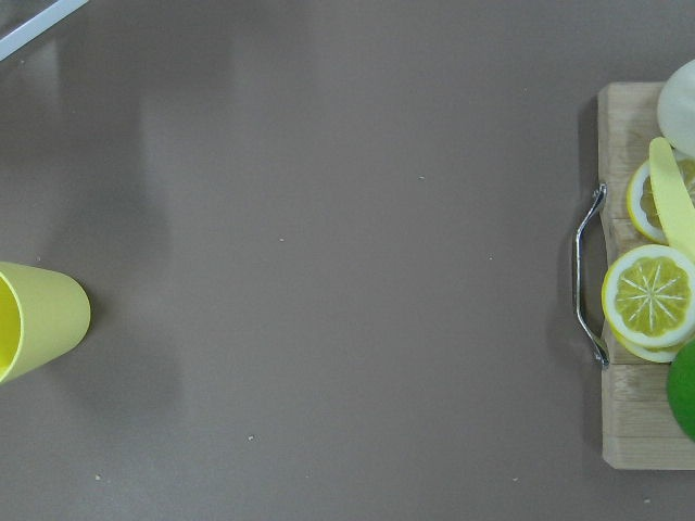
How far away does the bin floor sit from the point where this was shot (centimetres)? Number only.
no bin floor in this image
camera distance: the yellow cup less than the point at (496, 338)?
yep
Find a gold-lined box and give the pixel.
not found
